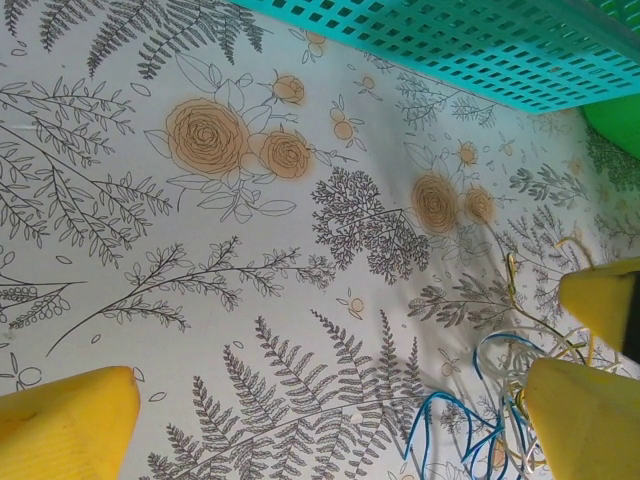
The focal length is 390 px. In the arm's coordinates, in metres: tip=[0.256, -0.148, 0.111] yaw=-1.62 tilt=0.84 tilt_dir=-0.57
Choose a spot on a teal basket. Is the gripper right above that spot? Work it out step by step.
Teal basket: pixel (534, 55)
Spot straight below the gripper: (225, 364)
Gap right in the image ≈ 0.153 m
Gap up in the image ≈ 0.171 m
Image right, in the arm's axes = (cos(yaw), sin(yaw)) = (cos(-1.62), sin(-1.62)) = (-0.049, -0.999)
Image up, in the arm's axes = (-sin(yaw), cos(yaw)) = (0.999, -0.049)
Move = gap right × image right + gap up × image up = 0.153 × (-0.049, -0.999) + 0.171 × (0.999, -0.049) = (0.163, -0.161) m
New position = tip + move = (0.256, -0.148) + (0.163, -0.161) = (0.419, -0.309) m
Length of the move = √(0.163² + (-0.161)²) = 0.229 m
Lined up (within 0.02 m)? 0.229 ≥ 0.02, so no
